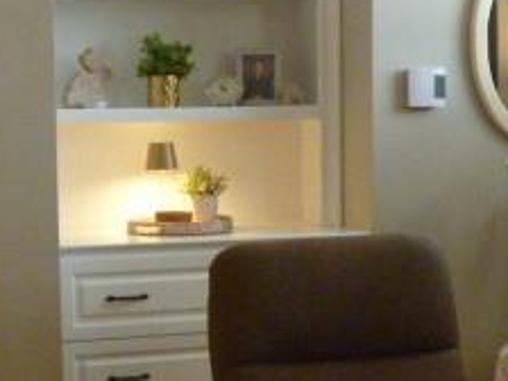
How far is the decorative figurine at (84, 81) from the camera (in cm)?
473.7
